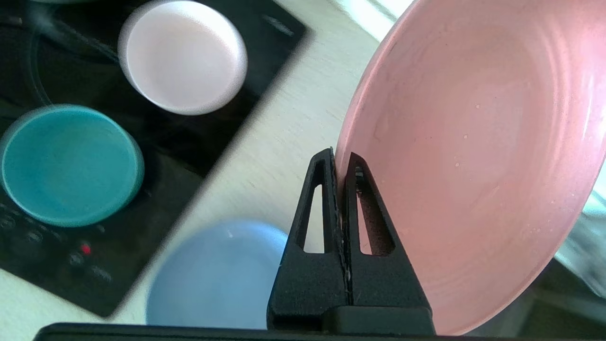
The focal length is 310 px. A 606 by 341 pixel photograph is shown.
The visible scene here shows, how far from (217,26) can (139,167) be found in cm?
19.7

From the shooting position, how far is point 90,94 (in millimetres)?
374

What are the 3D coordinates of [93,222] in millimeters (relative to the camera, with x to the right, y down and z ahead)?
(-245, 57, 355)

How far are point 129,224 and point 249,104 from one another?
0.21 m

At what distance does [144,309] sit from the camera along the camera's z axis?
37.2 cm

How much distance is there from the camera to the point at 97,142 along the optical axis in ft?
1.20

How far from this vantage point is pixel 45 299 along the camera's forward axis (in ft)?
1.16

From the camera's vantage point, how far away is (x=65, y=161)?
0.36 metres

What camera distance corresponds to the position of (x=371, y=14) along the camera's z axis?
439mm

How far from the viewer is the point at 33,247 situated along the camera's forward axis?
1.151ft

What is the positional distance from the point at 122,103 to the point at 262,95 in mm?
174

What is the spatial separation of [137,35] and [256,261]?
0.31 meters

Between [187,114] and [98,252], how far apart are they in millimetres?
195

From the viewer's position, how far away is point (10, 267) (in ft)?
1.13

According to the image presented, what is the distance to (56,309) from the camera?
35.4cm

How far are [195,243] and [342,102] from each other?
271mm

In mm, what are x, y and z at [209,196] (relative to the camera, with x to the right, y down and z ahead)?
(-120, 29, 387)

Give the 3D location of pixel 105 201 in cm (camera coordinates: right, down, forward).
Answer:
(-23.6, 3.2, 36.2)
